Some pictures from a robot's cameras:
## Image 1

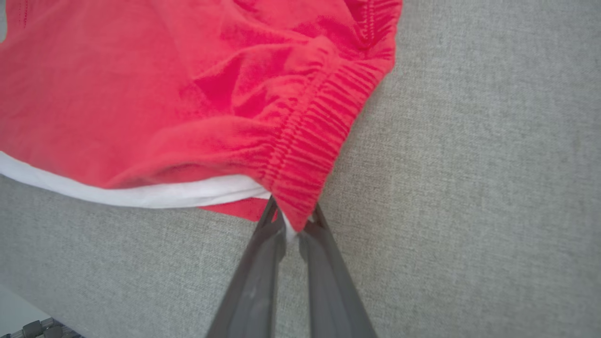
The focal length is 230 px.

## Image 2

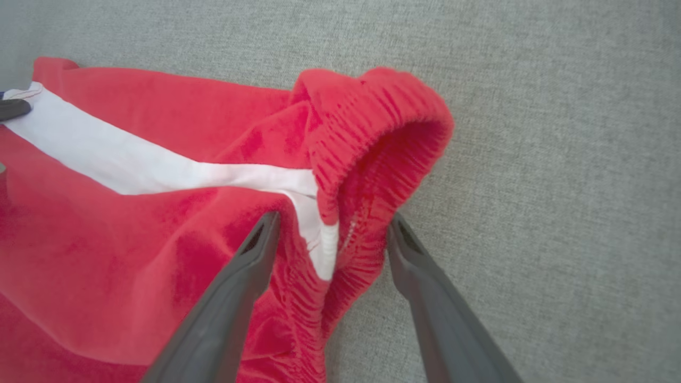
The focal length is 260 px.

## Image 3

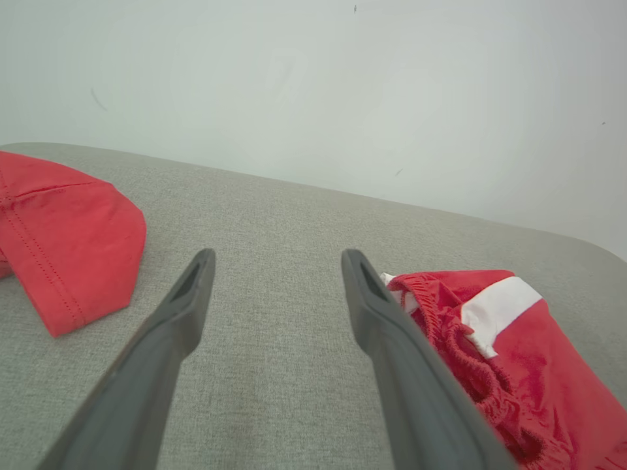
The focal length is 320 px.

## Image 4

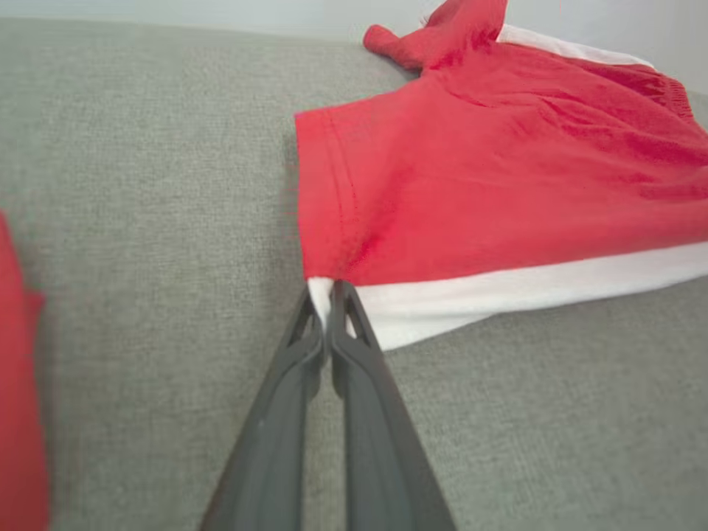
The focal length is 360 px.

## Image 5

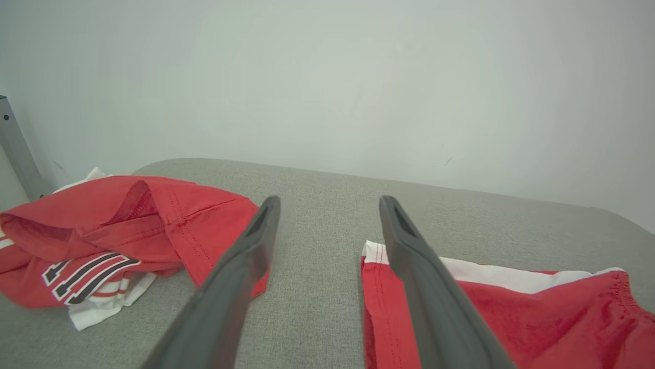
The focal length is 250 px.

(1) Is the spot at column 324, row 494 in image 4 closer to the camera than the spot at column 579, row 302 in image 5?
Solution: yes
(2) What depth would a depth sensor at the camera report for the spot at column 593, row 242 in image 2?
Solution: 9.3 centimeters
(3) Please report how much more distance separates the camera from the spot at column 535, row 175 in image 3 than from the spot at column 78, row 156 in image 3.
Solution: 35.0 centimeters
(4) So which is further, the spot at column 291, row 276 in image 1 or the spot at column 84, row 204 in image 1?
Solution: the spot at column 84, row 204 in image 1
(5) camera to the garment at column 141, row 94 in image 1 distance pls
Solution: 13.1 centimeters
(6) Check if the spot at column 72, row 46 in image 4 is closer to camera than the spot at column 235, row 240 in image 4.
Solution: no
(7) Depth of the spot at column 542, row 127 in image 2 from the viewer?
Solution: 10.2 centimeters
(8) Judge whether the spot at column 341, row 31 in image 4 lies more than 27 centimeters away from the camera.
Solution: yes
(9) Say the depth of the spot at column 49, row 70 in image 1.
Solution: 14.7 centimeters
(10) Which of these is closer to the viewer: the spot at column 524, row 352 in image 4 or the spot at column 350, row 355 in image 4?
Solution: the spot at column 350, row 355 in image 4
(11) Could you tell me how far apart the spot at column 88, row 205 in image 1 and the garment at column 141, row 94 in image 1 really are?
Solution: 7.0 centimeters
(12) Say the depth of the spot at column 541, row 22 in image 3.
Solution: 54.6 centimeters
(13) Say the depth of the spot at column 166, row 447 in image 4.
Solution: 9.6 centimeters
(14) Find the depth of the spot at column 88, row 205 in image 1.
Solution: 12.6 centimeters
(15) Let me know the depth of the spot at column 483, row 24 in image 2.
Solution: 11.5 centimeters
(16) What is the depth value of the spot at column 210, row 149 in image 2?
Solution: 13.3 centimeters
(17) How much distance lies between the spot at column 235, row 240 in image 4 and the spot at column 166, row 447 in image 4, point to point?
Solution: 7.2 centimeters
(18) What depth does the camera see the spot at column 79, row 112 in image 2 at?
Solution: 15.9 centimeters
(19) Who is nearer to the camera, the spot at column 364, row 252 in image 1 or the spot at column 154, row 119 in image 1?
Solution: the spot at column 364, row 252 in image 1
